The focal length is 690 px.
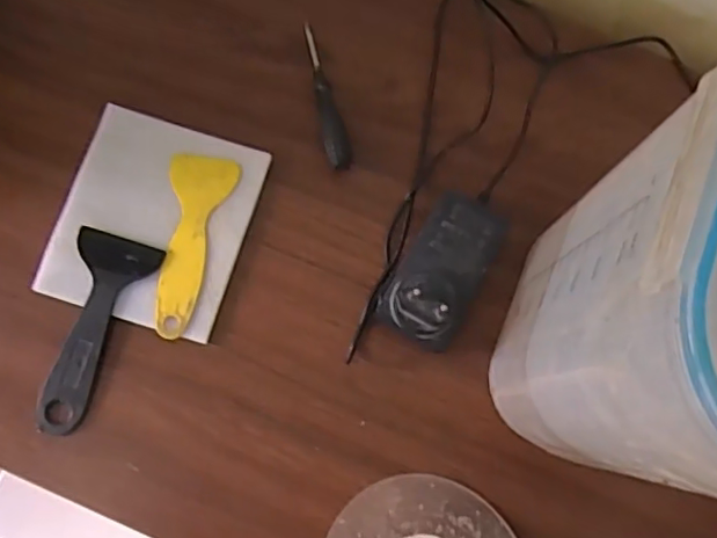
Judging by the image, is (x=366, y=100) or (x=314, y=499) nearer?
(x=314, y=499)

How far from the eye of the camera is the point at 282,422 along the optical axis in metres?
0.451

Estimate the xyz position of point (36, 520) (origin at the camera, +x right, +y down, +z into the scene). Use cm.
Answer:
(-56.5, 44.0, 120.5)

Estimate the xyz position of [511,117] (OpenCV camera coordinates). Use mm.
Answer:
(107, -106, 481)

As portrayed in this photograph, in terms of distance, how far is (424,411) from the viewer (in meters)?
0.456

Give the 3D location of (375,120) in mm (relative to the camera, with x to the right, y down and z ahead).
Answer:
(12, -106, 488)

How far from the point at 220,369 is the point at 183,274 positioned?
0.068 meters

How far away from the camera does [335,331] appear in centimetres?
46.2

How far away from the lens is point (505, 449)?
17.82 inches

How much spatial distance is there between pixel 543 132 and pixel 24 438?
1.330 feet

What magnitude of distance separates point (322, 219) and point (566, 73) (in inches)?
7.97

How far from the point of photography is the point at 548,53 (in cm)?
48.6

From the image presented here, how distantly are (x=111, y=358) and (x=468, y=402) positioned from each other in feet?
0.778

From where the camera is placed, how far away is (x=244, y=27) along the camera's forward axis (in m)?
0.494

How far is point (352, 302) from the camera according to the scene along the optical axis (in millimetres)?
466

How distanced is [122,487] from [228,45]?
0.309 meters

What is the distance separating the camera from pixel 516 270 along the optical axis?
18.61 inches

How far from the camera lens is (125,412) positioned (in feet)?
1.470

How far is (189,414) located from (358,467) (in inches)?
4.55
